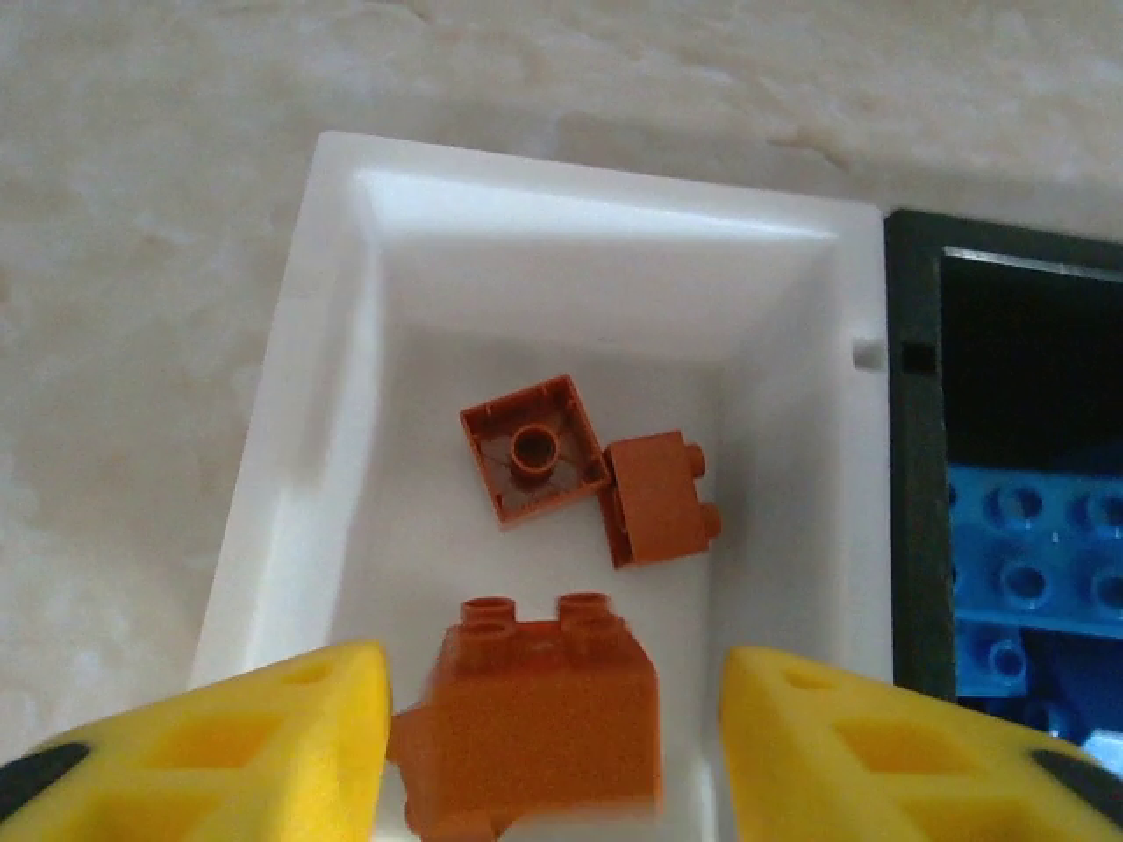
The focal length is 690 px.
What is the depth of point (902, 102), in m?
0.250
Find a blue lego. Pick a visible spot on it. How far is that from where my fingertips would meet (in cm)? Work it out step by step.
Where the fingertips would meet: at (555, 678), depth ~ 9.4 cm
Blue lego: at (1036, 535), depth ~ 14.0 cm
Forward = object depth - fingertip depth = 14.0 - 9.4 = 4.6 cm
Right of the fingertips ~ 9.9 cm
Down from the fingertips ~ -1.2 cm
Total distance = sqrt(forward**2 + right**2 + down**2) = sqrt(4.6**2 + 9.9**2 + (-1.2)**2) = 11.0 cm
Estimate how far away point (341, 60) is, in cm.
23.7
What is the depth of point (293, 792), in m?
0.062
